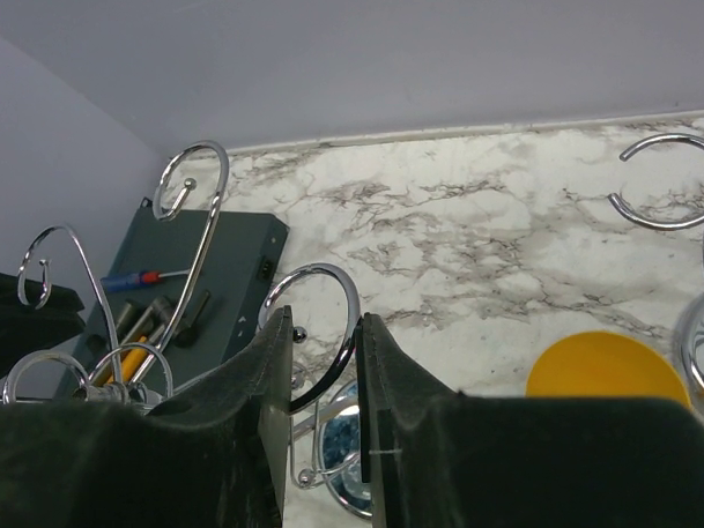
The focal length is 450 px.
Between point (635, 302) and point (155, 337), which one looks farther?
point (155, 337)

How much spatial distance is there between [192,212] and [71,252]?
0.23 m

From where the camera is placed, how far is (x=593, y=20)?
0.40 meters

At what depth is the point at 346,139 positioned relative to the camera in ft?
2.14

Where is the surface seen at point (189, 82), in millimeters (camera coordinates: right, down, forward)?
(-230, -256, 635)

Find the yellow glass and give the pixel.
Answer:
(608, 366)

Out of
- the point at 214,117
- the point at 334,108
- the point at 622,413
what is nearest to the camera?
the point at 622,413

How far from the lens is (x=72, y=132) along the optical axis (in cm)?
70.8

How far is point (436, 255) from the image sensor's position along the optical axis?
519 mm

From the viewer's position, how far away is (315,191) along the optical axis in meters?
0.64

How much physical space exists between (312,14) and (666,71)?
13.99 inches

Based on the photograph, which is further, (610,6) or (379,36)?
(379,36)

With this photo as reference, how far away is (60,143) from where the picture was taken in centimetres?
69.6

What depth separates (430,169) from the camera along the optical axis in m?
0.57

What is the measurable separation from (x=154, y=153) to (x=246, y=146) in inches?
8.48

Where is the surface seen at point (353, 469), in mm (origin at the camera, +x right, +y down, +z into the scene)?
(1, 204, 448)

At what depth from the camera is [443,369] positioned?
1.526 ft

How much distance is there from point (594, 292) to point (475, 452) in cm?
45.6
